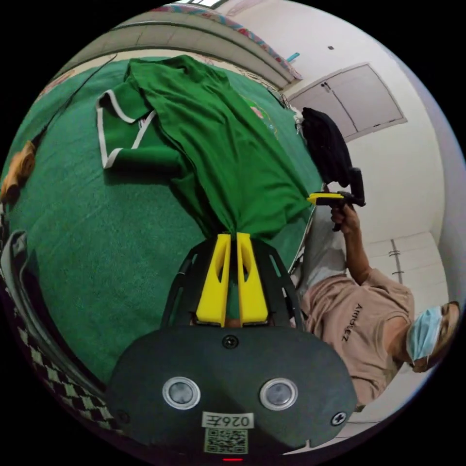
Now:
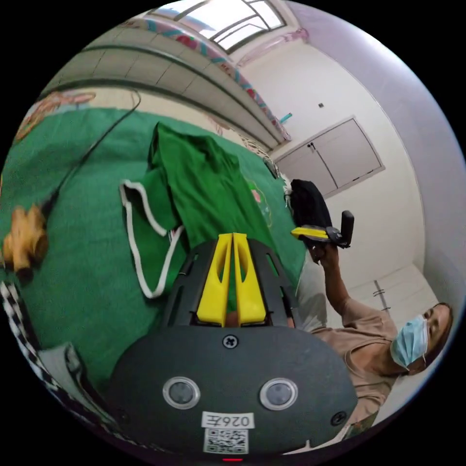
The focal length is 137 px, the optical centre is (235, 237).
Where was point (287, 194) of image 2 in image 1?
[298, 123]
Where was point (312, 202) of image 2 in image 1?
[326, 128]
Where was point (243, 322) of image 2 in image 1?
on the gripper
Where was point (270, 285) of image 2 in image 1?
on the gripper
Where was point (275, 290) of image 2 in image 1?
on the gripper
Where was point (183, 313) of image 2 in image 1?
on the gripper
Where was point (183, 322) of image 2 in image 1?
on the gripper
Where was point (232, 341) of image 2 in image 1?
on the gripper
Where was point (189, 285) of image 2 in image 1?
on the gripper
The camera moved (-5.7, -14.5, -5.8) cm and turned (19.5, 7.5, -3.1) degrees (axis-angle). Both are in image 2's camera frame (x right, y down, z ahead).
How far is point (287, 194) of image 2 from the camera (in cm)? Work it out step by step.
Match in image 1: (298, 123)
Lens distortion: too large to triangulate
Estimated depth ~ 101.8 cm
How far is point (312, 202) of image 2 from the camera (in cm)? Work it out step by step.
Match in image 1: (326, 128)
Lens distortion: too large to triangulate
Estimated depth ~ 86.9 cm
